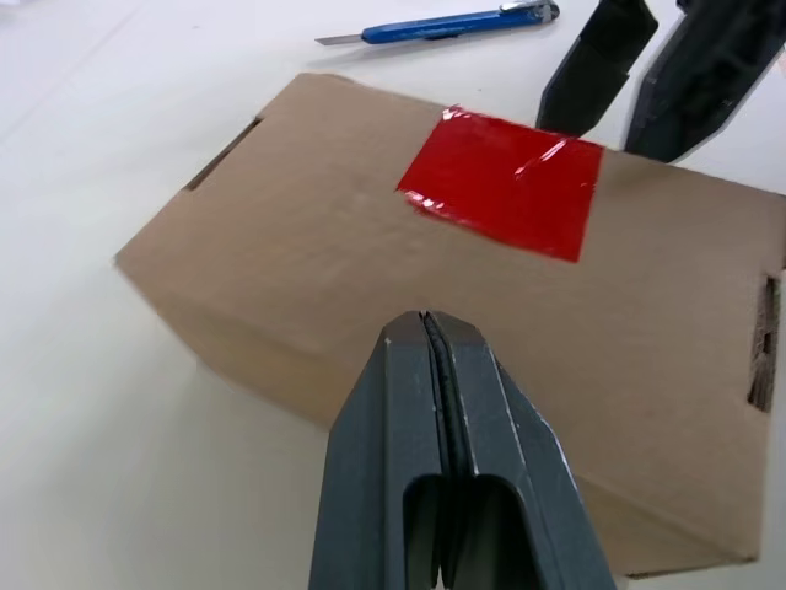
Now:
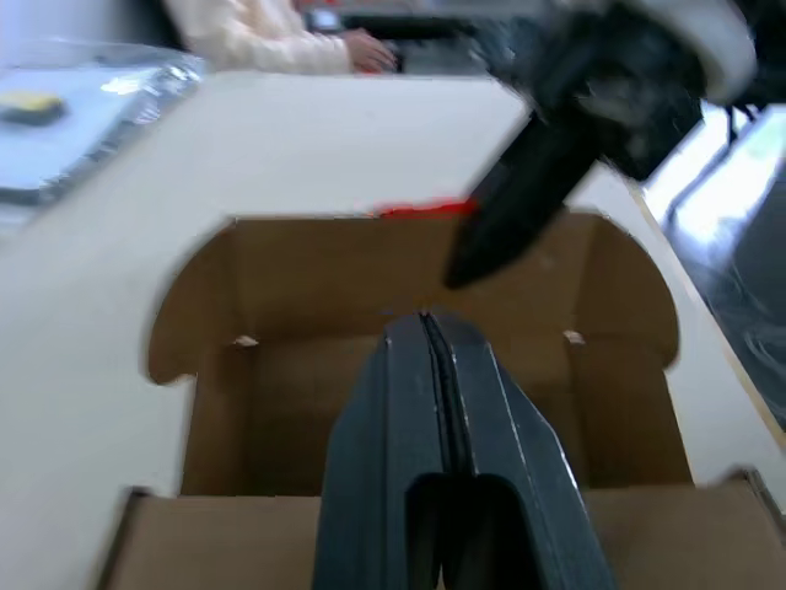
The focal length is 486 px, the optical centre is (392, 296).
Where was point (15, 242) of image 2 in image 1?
[17, 21]
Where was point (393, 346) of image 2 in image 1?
on the gripper
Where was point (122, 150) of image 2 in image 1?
out of view
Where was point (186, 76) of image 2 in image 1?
out of view
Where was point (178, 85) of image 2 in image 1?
out of view
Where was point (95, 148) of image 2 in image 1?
out of view
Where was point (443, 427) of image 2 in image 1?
on the gripper
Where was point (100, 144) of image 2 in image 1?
out of view
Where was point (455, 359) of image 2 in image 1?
on the gripper
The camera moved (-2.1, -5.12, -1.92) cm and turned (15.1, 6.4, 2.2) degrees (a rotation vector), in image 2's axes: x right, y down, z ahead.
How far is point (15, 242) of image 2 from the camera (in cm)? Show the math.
Match in image 1: (17, 21)
Lens distortion: too large to triangulate
Depth ≈ 35.4 cm
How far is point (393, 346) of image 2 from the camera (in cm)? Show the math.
Match in image 1: it moves with the camera, so can't triangulate
Depth ≈ 7.4 cm
